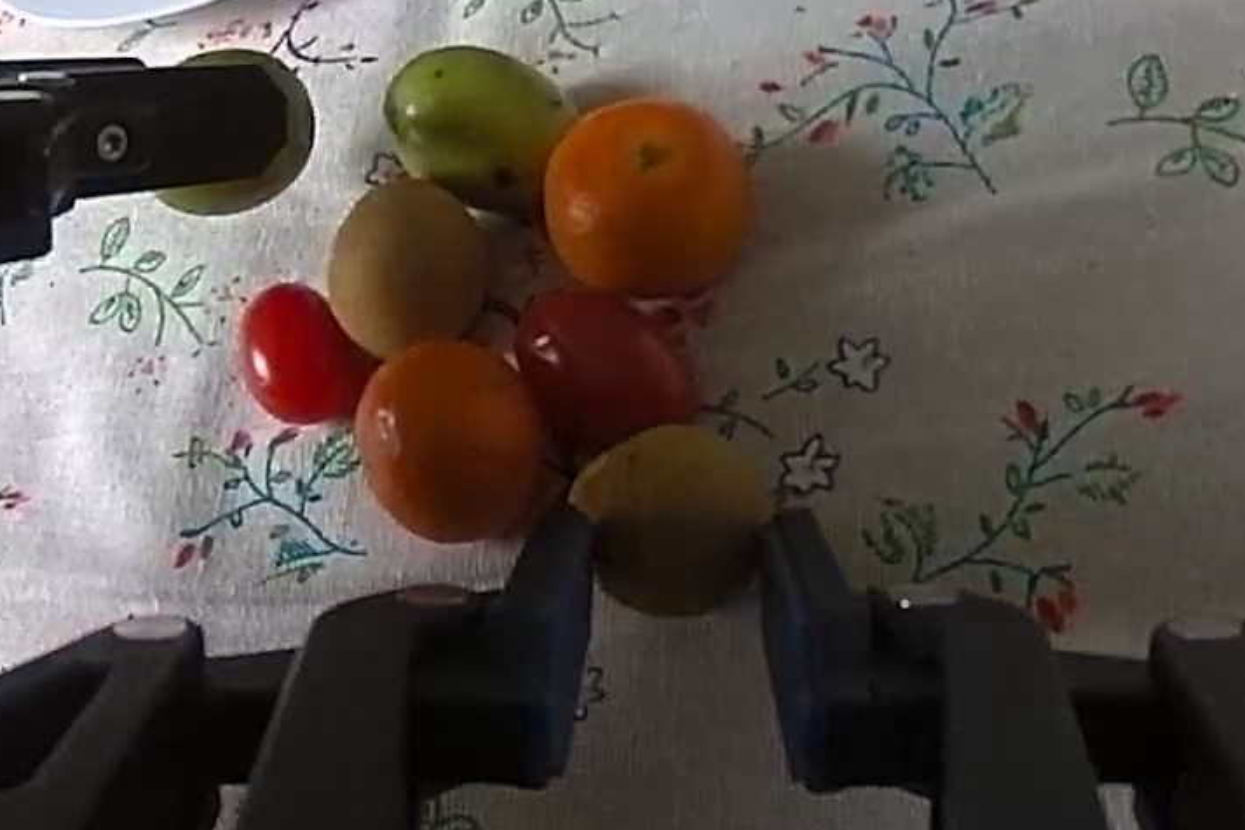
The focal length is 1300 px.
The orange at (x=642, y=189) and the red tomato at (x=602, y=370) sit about 0.029 m from each other.
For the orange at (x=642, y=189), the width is 0.033 m.
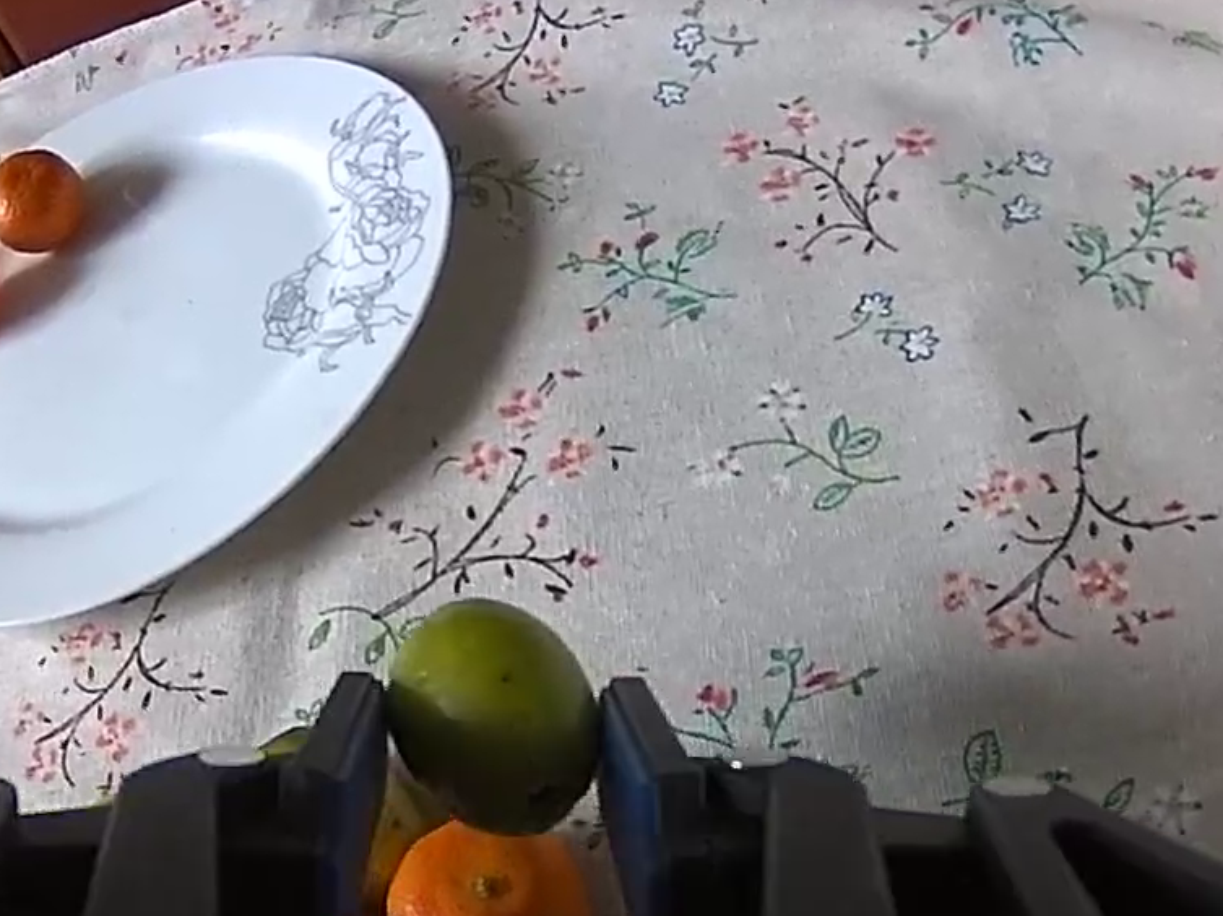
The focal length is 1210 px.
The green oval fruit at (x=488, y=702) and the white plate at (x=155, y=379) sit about 0.206 m from each other.
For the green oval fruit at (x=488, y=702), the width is 0.028 m.
